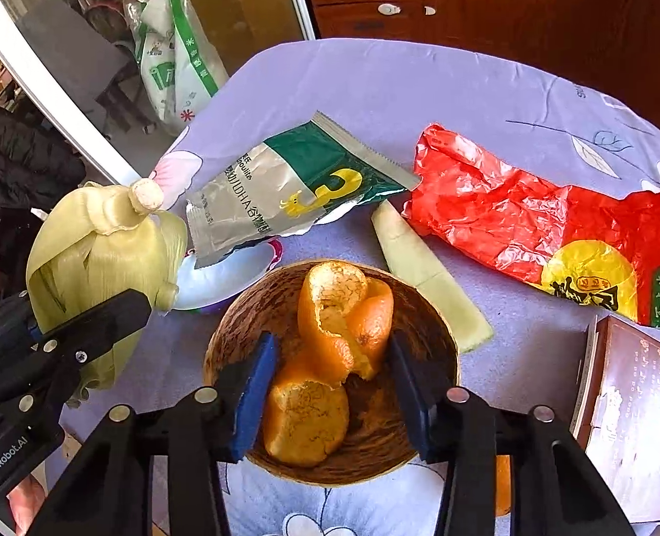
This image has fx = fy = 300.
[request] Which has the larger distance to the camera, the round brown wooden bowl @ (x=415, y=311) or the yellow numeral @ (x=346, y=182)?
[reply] the yellow numeral
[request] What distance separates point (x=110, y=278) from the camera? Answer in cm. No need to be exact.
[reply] 10 centimetres
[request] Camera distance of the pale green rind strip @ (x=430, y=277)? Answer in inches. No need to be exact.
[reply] 6 inches
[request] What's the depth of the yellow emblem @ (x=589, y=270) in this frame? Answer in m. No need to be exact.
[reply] 0.12 metres
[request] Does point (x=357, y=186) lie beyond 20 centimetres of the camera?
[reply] nope
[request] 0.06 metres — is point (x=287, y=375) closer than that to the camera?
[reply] nope
